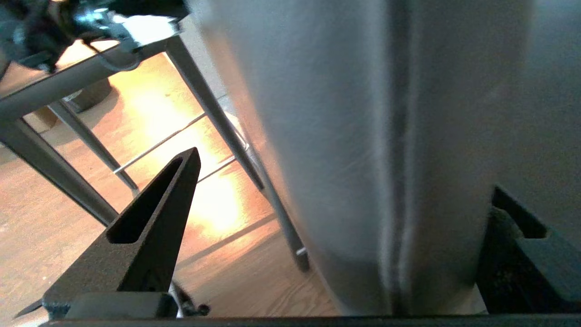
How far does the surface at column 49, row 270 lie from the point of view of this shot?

110 cm.

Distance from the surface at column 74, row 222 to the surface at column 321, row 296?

113 cm.

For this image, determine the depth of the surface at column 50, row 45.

36 cm.

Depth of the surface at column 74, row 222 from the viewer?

123 cm.

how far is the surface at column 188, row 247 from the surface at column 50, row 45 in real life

68 cm.

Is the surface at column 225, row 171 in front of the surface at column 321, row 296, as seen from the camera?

No.

